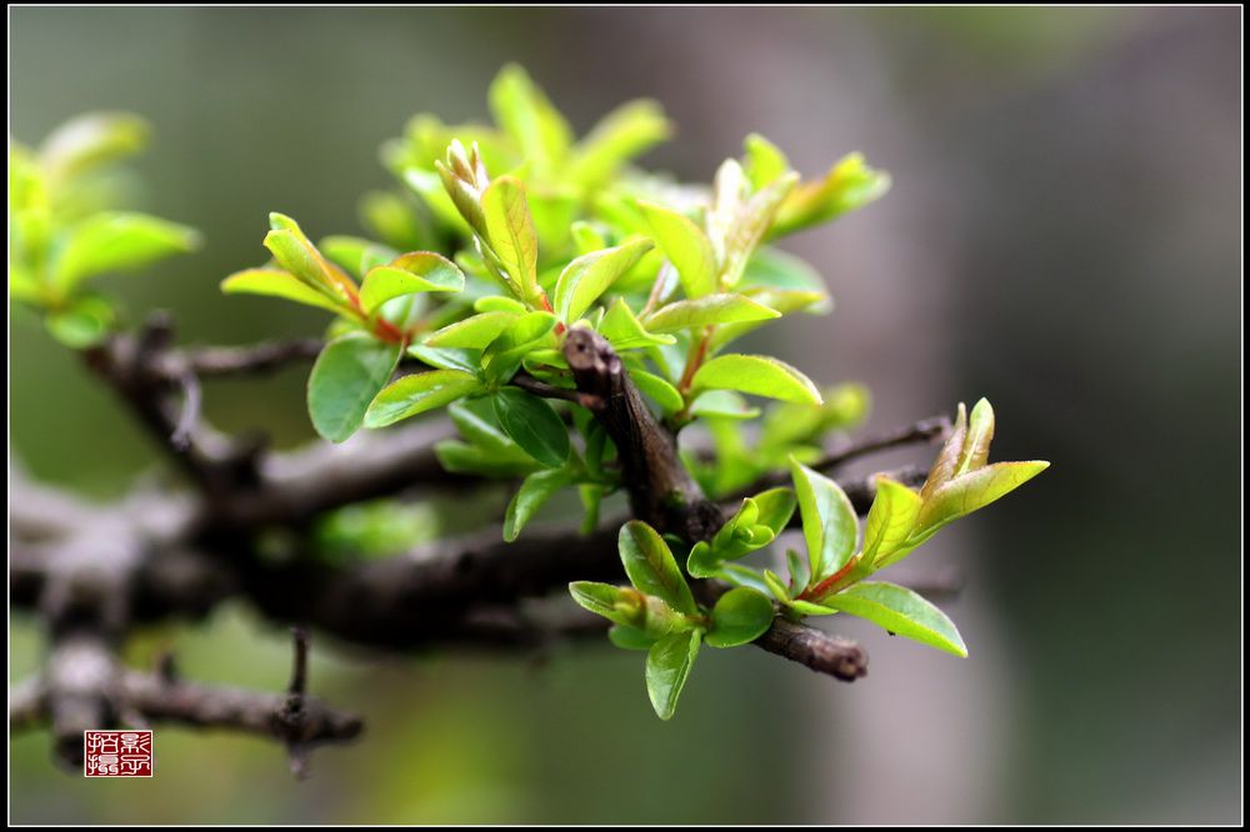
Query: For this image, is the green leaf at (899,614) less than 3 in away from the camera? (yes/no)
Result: no
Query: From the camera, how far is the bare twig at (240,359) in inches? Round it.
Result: The picture puts the bare twig at (240,359) at a depth of 9 in.
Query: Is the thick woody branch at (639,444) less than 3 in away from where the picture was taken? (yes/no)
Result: no
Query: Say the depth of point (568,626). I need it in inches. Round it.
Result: Point (568,626) has a depth from the camera of 11 in.
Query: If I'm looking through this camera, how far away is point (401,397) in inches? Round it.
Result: From where the picture was taken, point (401,397) is about 7 in away.
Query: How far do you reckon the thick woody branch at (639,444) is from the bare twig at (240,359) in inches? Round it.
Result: The direct distance between the thick woody branch at (639,444) and the bare twig at (240,359) works out to 4 in.
